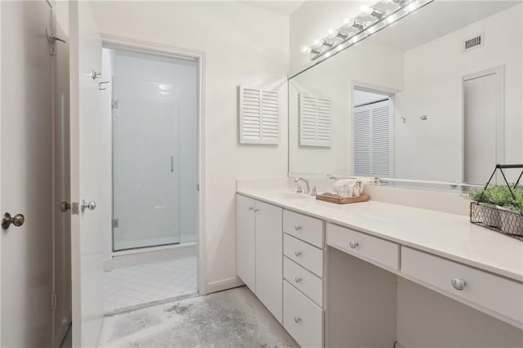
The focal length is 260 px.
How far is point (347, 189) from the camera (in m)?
1.619
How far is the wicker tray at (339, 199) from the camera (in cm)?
158.7
